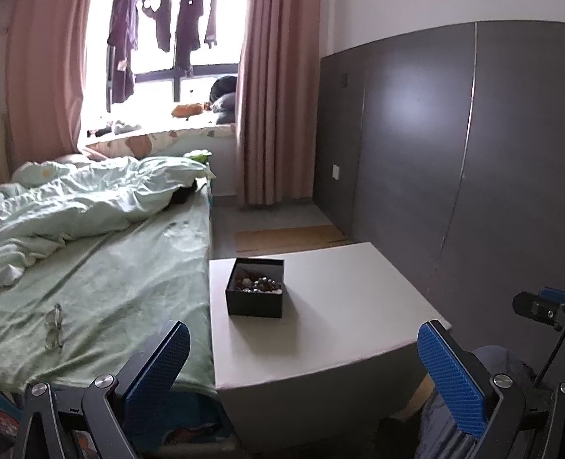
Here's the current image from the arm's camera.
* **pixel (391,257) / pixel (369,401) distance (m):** 0.83
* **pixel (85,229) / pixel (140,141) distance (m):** 1.25
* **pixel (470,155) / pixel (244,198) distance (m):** 1.58
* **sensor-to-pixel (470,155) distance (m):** 0.69
